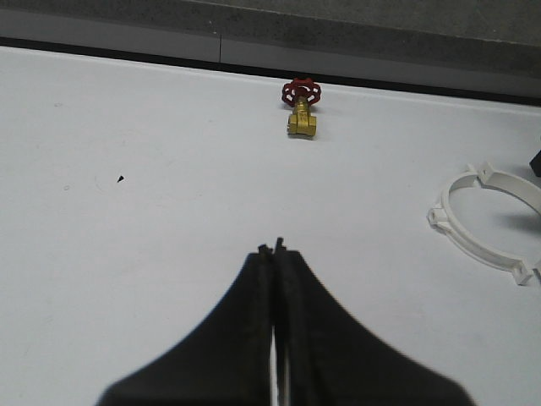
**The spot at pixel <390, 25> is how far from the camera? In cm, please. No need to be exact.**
Depth: 55 cm.

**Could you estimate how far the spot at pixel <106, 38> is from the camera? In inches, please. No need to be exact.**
The camera is 23 in from the spot at pixel <106, 38>.

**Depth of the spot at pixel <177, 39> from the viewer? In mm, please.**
Roughly 572 mm from the viewpoint.

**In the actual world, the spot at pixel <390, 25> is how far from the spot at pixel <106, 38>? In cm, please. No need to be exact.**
The distance is about 38 cm.

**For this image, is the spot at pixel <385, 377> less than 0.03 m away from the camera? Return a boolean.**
false

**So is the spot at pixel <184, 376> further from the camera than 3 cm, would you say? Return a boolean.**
true

